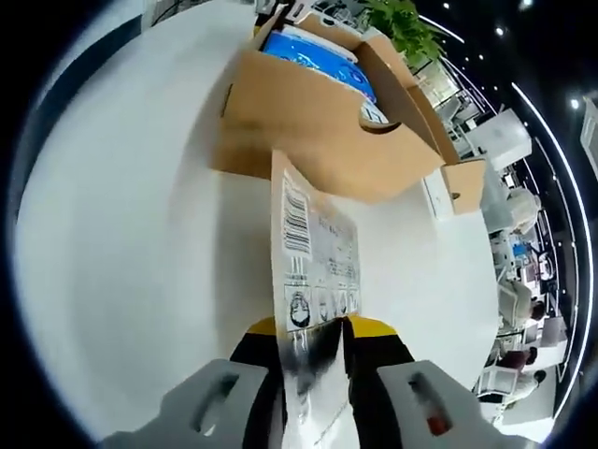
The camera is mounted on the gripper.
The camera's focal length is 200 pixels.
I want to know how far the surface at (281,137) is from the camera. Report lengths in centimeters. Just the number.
11.2
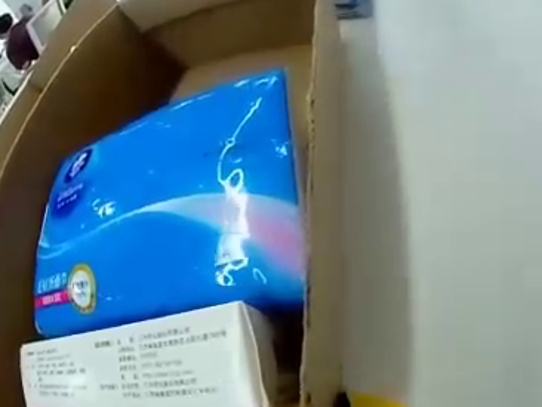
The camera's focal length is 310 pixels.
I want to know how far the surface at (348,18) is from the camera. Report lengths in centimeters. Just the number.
23.0
